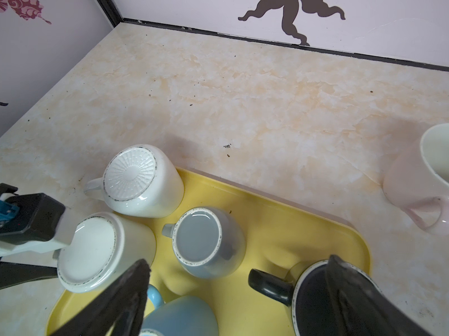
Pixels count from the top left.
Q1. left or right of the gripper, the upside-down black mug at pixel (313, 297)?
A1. Right

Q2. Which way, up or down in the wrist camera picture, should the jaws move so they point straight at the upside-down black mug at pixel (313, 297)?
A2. Down

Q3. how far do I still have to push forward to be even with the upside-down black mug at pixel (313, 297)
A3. 3 cm

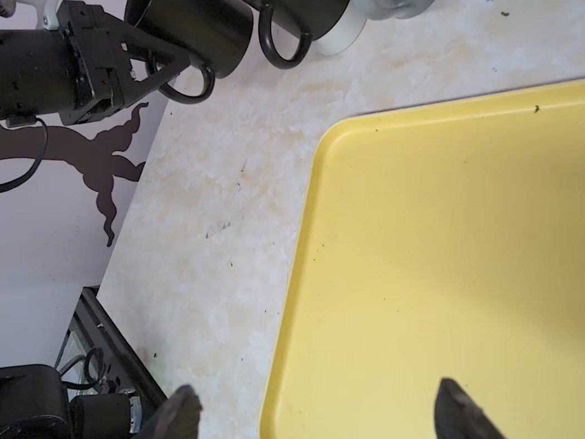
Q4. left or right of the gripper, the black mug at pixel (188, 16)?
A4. Left

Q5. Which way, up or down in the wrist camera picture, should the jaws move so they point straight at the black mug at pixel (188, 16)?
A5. Up

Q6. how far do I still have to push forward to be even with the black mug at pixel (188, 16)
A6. 29 cm

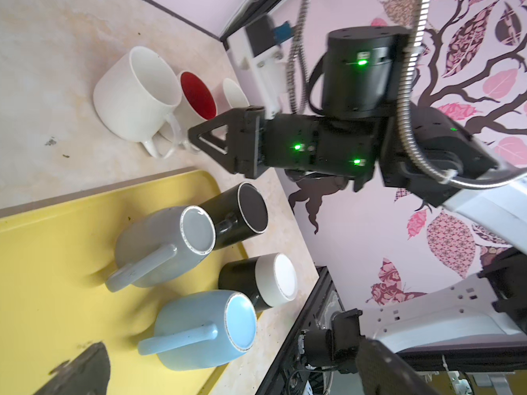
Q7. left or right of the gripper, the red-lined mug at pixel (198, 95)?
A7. Left

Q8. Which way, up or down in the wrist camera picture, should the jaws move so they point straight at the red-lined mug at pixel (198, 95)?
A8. Up

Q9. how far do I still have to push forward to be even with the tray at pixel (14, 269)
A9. 13 cm

